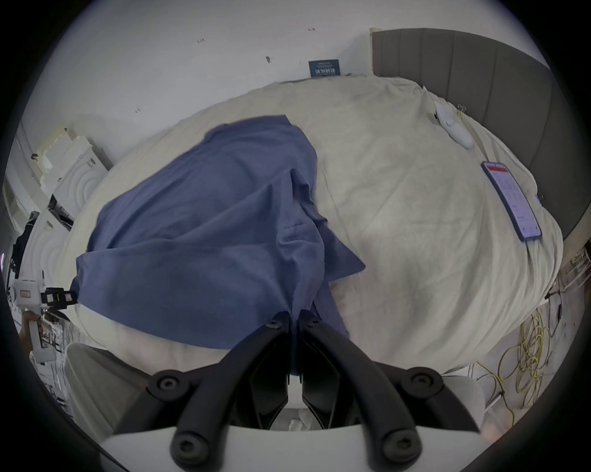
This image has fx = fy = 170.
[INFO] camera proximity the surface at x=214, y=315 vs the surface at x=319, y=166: The surface at x=214, y=315
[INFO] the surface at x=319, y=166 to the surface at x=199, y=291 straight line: 21.5 centimetres
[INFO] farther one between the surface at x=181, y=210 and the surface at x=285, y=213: The surface at x=181, y=210
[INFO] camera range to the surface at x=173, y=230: 20.8 centimetres
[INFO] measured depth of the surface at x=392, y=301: 12.7 centimetres
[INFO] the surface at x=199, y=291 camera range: 16.4 centimetres
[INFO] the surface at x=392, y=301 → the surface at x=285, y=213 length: 13.4 centimetres
